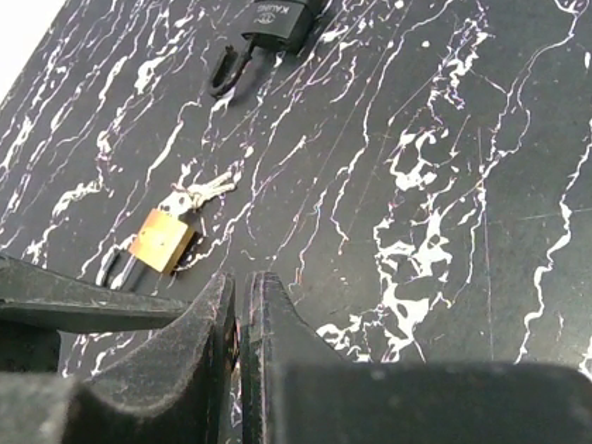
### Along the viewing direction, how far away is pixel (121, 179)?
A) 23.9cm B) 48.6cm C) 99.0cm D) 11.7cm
B

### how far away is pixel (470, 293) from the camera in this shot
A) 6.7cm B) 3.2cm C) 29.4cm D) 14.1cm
C

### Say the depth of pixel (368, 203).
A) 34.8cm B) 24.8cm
A

